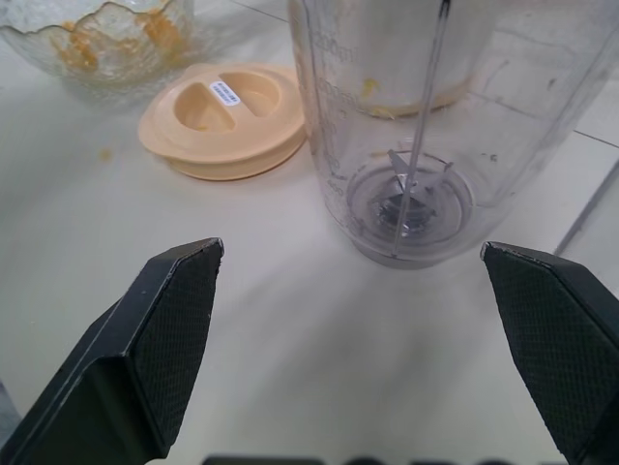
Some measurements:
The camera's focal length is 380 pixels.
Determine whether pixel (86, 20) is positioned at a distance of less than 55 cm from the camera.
Yes.
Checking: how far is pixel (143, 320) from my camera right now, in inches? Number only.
2.4
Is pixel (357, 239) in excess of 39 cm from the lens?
No.
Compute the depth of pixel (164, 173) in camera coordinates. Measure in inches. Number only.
11.2
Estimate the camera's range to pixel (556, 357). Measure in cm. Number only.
7.1
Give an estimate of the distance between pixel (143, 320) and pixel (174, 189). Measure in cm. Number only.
22.7
